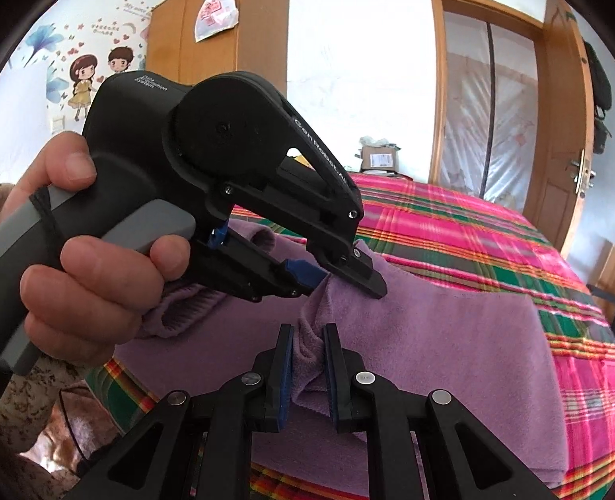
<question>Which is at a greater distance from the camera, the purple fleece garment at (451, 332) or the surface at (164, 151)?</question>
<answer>The purple fleece garment at (451, 332).</answer>
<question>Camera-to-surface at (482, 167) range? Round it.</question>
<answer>138cm.</answer>
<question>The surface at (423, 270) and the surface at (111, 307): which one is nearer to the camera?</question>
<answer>The surface at (111, 307).</answer>
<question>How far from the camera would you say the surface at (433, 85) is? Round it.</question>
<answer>108cm.</answer>
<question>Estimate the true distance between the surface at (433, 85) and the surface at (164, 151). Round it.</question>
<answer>160cm.</answer>
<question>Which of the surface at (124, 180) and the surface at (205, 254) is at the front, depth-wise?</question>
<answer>The surface at (124, 180).</answer>
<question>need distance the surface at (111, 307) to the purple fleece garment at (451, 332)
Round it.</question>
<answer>18cm.</answer>
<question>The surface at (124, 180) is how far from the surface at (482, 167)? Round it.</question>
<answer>197cm.</answer>
